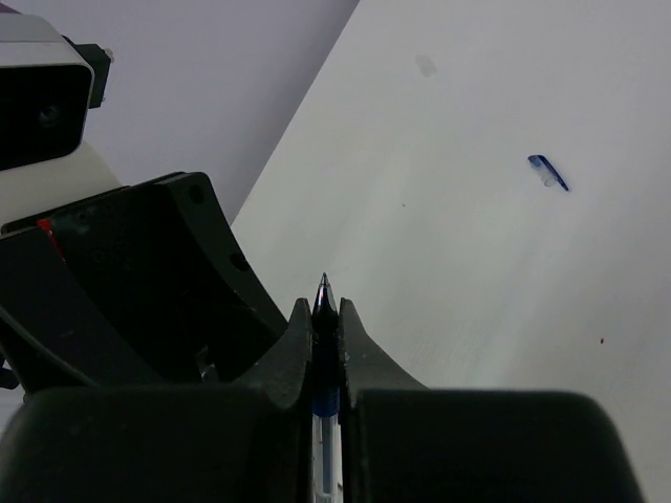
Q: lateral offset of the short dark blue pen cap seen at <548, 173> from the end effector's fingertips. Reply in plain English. Around 7.5 inches to the right.
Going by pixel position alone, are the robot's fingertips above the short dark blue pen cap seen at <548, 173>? No.
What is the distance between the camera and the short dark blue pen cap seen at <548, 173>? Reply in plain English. Approximately 14.0 inches.
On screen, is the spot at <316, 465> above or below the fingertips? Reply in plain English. In the photo, the spot at <316, 465> is below the fingertips.
